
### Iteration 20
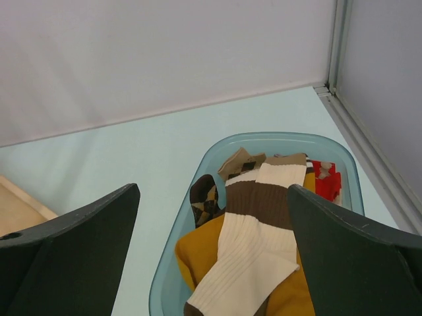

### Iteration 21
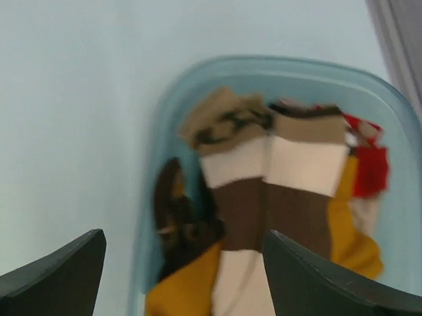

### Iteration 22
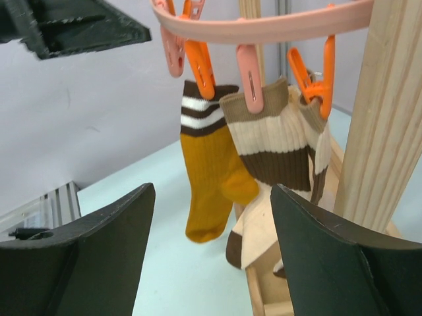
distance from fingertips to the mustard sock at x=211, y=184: 19.4 cm
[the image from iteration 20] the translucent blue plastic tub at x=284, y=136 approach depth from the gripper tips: 24.4 cm
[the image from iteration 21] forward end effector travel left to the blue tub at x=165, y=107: 18.0 cm
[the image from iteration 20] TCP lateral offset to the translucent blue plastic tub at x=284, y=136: right 12.7 cm
